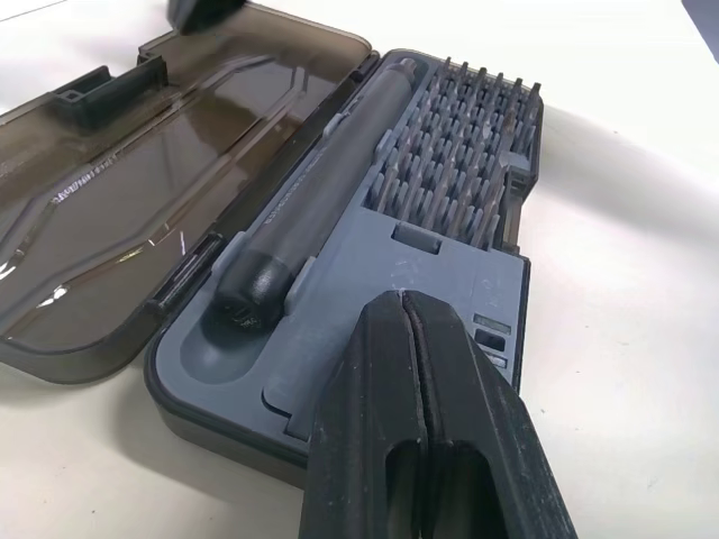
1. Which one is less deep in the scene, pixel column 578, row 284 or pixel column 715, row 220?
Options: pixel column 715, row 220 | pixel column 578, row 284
pixel column 578, row 284
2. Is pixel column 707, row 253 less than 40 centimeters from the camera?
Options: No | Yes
Yes
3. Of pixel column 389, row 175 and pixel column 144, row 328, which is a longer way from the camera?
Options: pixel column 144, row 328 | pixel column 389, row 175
pixel column 389, row 175
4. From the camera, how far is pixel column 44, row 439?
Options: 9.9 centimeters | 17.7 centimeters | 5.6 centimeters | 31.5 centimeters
9.9 centimeters
